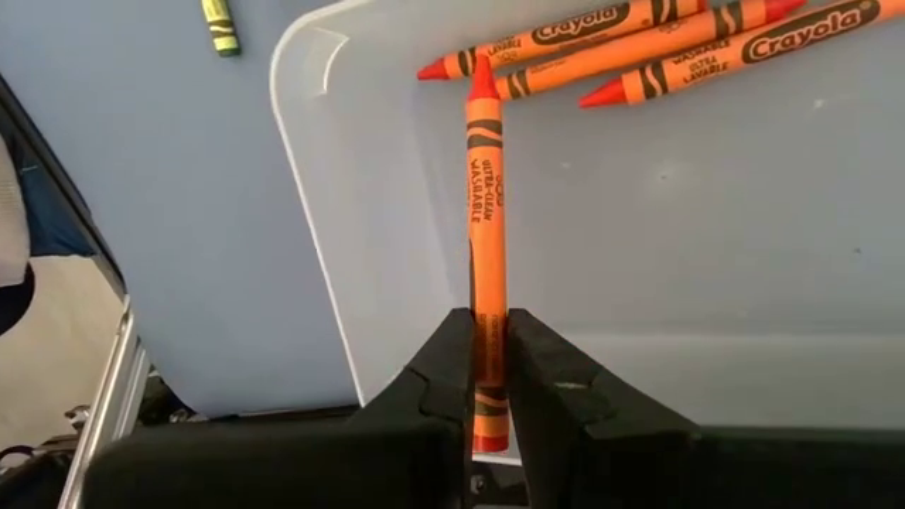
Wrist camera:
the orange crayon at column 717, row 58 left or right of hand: right
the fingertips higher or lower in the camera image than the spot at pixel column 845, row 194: lower
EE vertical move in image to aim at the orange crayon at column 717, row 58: up
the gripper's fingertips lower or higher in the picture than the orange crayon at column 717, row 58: lower
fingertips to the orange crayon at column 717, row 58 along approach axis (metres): 0.043
